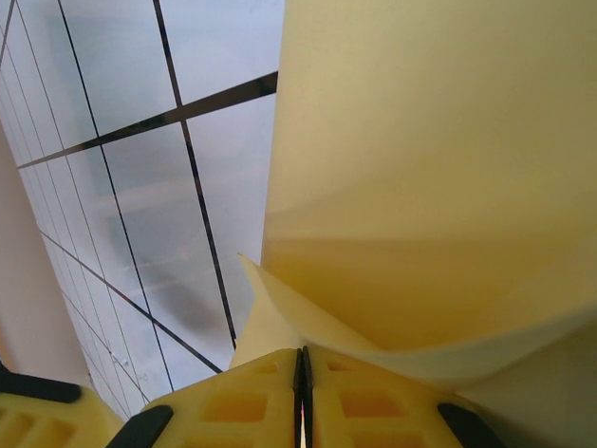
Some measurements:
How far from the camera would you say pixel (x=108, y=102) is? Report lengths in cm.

16.0 centimetres.

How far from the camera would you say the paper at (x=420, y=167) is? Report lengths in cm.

5.8 centimetres.

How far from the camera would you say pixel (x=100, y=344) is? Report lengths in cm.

42.6 centimetres.

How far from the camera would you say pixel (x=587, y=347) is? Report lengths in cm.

4.7 centimetres.

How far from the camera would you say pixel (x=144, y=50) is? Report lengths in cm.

11.9 centimetres.

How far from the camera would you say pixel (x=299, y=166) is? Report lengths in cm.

8.0 centimetres.

